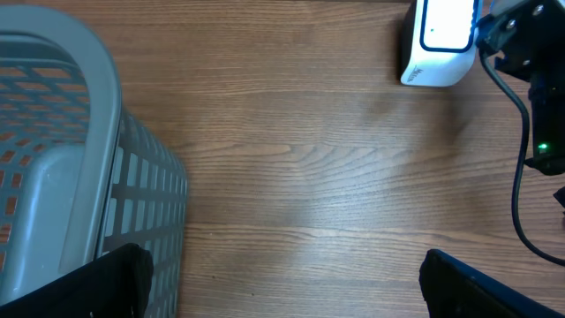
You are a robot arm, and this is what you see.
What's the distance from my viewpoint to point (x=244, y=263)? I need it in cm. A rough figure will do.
41 cm
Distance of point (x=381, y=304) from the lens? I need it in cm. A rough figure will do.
40 cm
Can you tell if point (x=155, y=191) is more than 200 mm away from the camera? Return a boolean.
true
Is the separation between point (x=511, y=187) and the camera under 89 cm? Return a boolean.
true
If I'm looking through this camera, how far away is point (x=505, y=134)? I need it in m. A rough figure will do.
0.44 m
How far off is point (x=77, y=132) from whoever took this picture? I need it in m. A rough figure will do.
0.37 m
